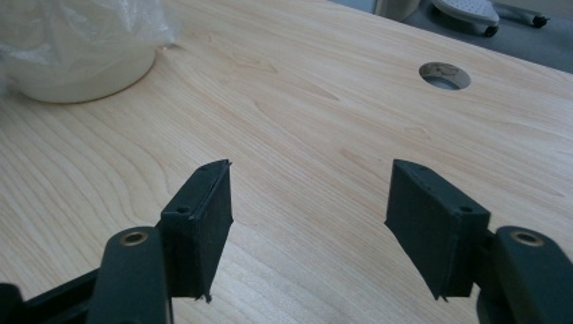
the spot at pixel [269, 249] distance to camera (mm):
174
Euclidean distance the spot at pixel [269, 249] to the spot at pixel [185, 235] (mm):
110
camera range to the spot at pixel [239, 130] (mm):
240
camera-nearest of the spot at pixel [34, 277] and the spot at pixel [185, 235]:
spot at pixel [185, 235]
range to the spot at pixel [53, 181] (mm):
206
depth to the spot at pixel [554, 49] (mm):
1435
